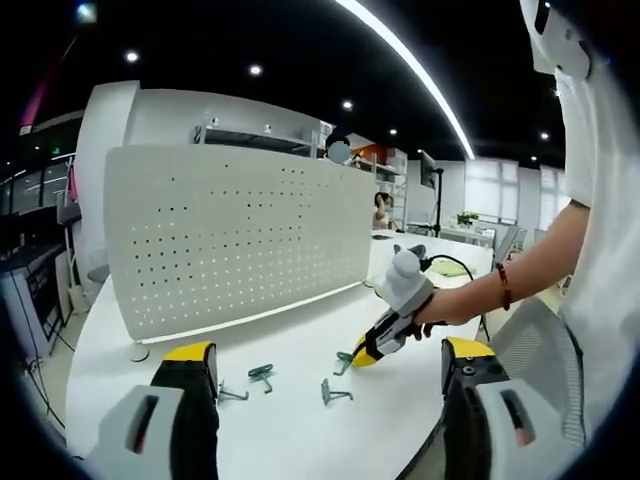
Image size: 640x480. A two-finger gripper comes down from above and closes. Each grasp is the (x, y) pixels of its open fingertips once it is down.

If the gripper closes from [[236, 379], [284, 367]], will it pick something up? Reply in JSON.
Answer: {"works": true}

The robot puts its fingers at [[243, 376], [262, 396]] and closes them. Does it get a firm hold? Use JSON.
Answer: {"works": false, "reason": "slips"}

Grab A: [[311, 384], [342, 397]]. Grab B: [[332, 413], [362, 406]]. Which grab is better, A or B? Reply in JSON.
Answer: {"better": "A", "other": "misses"}

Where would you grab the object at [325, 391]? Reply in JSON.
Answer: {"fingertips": [[314, 394], [336, 393]]}

